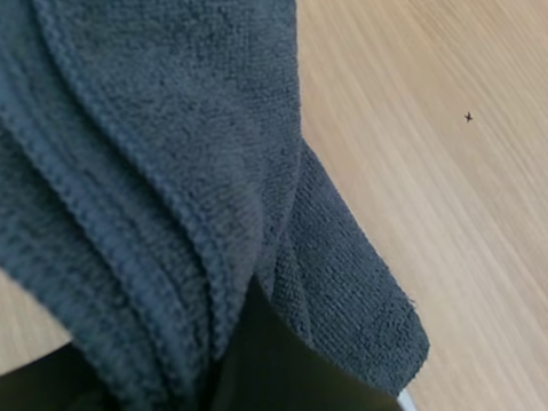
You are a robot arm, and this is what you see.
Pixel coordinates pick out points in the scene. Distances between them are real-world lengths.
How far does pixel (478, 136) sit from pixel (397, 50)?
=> The vector from pixel (397, 50) to pixel (478, 136) has a length of 61 millimetres.
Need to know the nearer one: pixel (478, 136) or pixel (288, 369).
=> Looking at pixel (478, 136) and pixel (288, 369), what sits nearer the lens is pixel (288, 369).
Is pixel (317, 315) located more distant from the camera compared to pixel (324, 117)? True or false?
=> false
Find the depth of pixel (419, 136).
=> Measured from the camera, pixel (419, 136) is 220 millimetres away.
